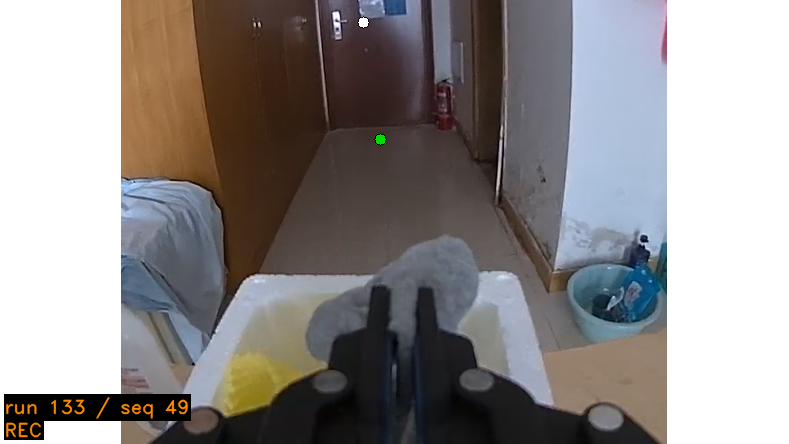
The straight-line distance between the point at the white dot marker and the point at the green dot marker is 1.1 metres.
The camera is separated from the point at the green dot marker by 3.5 metres.
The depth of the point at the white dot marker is 3.4 metres.
